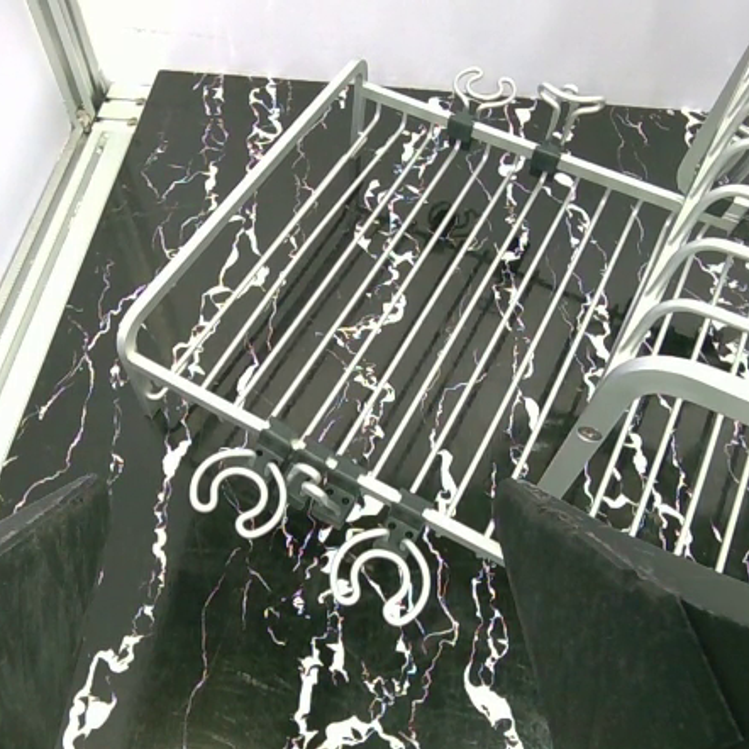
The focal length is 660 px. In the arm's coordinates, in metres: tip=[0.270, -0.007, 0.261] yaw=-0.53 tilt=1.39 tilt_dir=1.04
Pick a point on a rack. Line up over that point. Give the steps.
Rack: at (480, 280)
Spot straight below the gripper: (316, 675)
Offset right in the picture ≈ 0.123 m
Offset up in the picture ≈ 0.284 m
Picture right, in the arm's axes = (cos(yaw), sin(yaw)) = (cos(-0.53), sin(-0.53)) = (0.863, -0.506)
Picture up, in the arm's axes = (-sin(yaw), cos(yaw)) = (0.506, 0.863)
Move = offset right × picture right + offset up × picture up = 0.123 × (0.863, -0.506) + 0.284 × (0.506, 0.863) = (0.250, 0.183) m
New position = tip + move = (0.270, -0.007) + (0.250, 0.183) = (0.520, 0.176) m
Distance to move = √(0.250² + 0.183²) = 0.310 m
Lined up already (within 0.02 m)? 0.310 ≥ 0.02, so no
